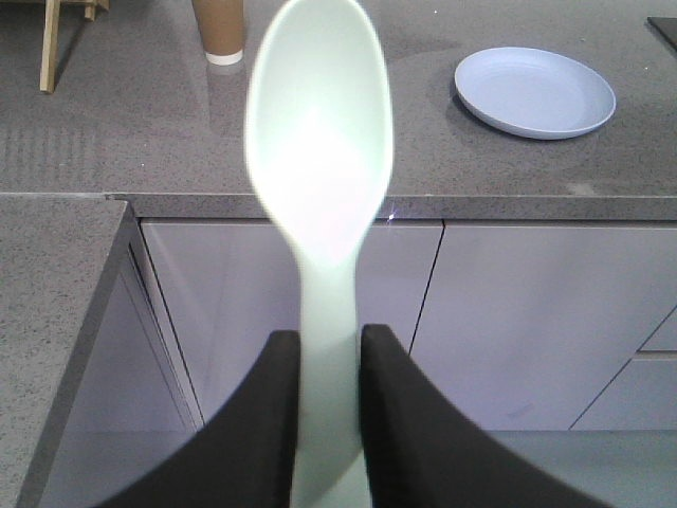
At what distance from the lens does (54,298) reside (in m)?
0.519

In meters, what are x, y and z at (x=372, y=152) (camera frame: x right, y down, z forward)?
(0.013, -0.023, 0.148)

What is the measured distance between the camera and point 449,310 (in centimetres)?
82.9

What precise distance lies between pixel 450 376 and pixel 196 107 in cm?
65.7

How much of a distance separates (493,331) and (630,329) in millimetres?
227

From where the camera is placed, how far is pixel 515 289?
78.8 cm

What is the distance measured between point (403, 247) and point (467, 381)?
0.423 m

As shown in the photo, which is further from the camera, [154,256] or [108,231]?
[154,256]

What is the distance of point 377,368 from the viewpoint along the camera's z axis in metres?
0.097

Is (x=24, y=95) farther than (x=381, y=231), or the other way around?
(x=24, y=95)

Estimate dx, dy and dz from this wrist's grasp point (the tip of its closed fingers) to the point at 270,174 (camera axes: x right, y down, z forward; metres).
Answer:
(-0.016, -0.046, 0.024)

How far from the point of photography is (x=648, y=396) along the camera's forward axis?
1.058m

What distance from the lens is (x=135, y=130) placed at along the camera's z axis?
70.7cm

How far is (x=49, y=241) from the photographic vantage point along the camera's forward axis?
571 mm

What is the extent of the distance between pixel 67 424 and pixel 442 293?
52.3cm

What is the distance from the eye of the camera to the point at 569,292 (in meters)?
0.794

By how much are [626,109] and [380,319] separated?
48.4cm

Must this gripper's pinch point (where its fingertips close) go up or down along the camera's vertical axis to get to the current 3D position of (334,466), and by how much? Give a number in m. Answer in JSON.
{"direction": "down", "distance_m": 0.017}

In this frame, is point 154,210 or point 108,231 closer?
point 108,231

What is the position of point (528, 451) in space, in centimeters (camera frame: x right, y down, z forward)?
(47.3, 51.5, 124.2)

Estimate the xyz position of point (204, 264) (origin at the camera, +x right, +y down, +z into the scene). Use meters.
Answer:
(-0.171, 0.043, 0.728)

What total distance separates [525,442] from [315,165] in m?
1.311

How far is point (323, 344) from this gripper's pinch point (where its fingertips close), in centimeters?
1.0

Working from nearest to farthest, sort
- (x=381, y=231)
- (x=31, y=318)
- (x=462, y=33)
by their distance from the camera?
1. (x=31, y=318)
2. (x=381, y=231)
3. (x=462, y=33)

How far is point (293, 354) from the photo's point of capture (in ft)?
0.336

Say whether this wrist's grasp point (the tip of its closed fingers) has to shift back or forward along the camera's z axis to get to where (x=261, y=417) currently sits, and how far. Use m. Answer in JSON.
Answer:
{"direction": "back", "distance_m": 0.041}

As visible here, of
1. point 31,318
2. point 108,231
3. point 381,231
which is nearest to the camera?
point 31,318
